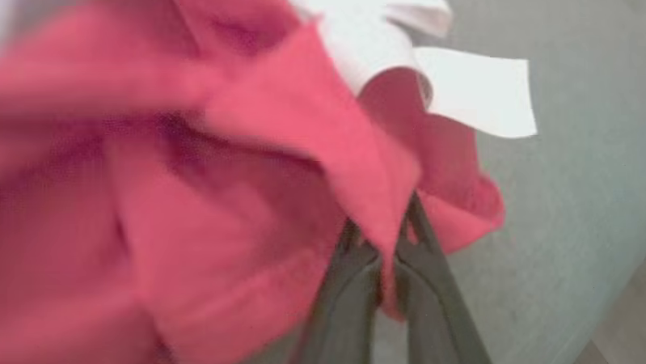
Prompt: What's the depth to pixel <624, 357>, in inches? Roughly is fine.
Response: 24 inches

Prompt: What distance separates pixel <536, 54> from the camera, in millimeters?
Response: 275 millimeters

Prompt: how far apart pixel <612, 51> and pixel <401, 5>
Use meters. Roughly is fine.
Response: 0.30 meters

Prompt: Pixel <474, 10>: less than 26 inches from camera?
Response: yes

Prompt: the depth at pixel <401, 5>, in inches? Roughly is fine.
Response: 7 inches

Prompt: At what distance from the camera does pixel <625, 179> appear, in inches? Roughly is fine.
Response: 10 inches

